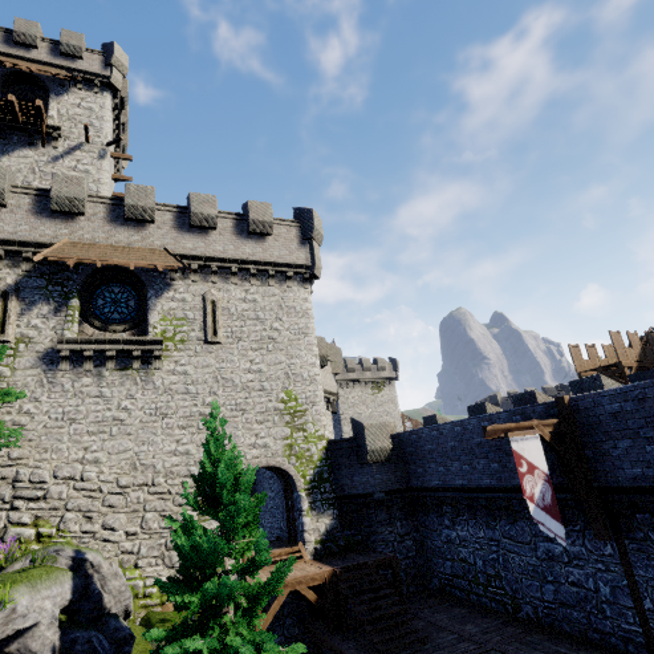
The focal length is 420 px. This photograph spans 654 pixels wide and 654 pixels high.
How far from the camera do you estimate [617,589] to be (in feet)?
40.5

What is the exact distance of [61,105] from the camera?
26617mm

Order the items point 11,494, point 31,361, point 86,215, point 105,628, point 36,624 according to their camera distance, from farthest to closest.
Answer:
point 86,215
point 31,361
point 11,494
point 105,628
point 36,624

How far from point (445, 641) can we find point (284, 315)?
14906mm

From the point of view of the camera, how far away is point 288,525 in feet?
64.9

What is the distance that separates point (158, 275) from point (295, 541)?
46.0 feet

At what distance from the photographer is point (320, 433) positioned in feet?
68.2

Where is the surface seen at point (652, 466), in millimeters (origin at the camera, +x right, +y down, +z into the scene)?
(8293, 3584, 11263)

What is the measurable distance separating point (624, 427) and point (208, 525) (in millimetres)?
15120

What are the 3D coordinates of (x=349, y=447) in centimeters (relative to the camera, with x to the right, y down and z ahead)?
(103, 585, 2052)

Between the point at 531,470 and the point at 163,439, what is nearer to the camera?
the point at 531,470

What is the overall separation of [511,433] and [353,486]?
34.1 feet

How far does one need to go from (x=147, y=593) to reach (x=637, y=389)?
55.9 ft

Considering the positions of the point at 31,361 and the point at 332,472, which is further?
the point at 332,472

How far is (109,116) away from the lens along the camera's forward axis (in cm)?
2798

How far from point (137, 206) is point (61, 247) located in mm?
3877

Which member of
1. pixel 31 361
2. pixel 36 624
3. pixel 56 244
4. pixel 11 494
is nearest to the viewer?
pixel 36 624

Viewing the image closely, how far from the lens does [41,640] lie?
32.0 feet

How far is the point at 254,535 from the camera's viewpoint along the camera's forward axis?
11777mm

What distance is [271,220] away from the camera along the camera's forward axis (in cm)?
2267

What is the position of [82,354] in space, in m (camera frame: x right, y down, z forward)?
(-10.38, 1.20, 17.50)

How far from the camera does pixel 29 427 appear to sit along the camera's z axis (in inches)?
625

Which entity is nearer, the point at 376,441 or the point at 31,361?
the point at 31,361
